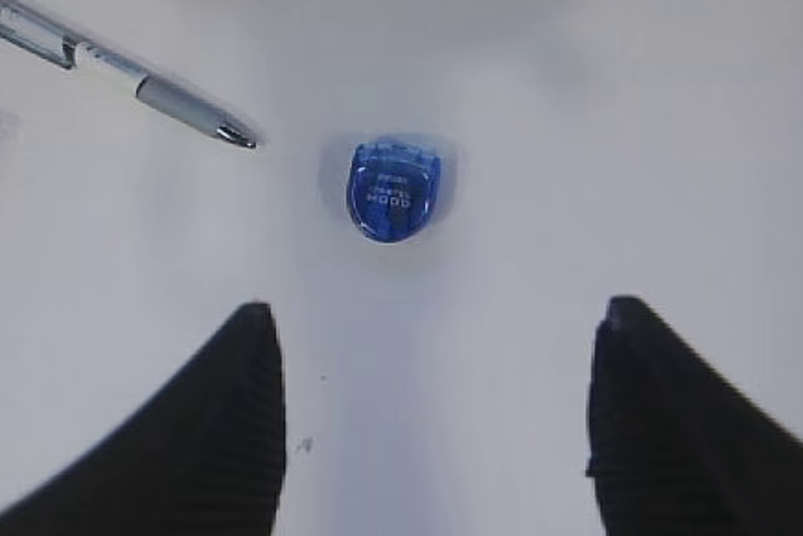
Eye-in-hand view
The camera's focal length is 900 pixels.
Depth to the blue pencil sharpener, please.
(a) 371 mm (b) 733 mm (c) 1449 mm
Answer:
a
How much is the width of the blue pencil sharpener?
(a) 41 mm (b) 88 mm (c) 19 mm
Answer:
a
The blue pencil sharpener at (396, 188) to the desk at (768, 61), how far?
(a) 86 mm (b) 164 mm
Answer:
b
